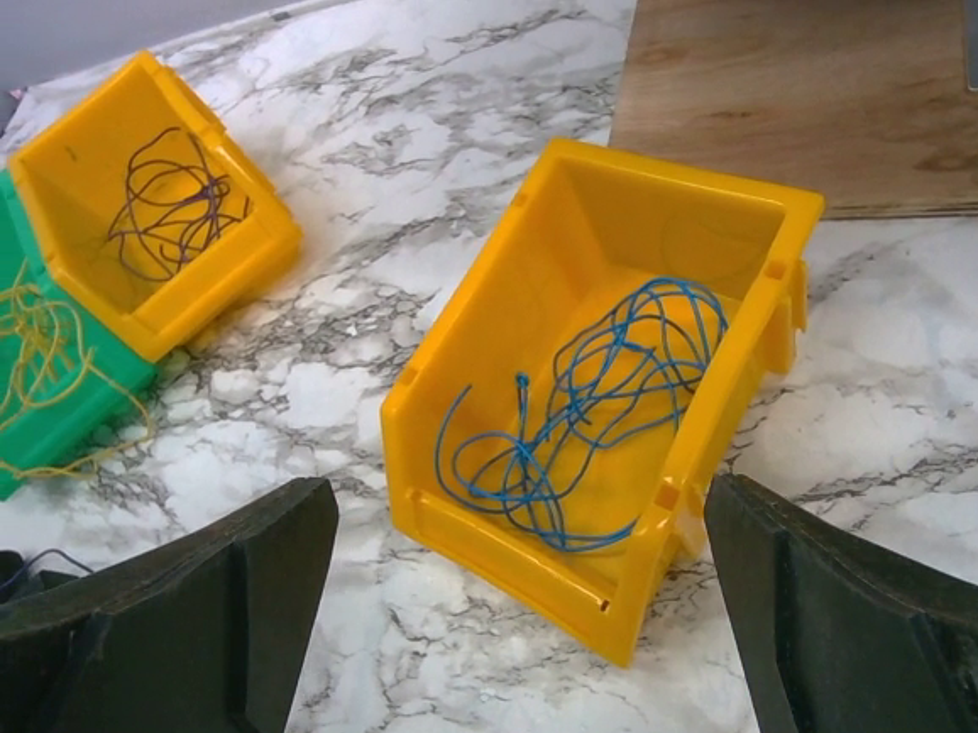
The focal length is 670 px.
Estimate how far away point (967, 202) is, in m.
0.287
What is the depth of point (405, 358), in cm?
36.6
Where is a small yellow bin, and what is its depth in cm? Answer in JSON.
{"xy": [603, 220], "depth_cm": 30.2}
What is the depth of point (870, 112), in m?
0.317
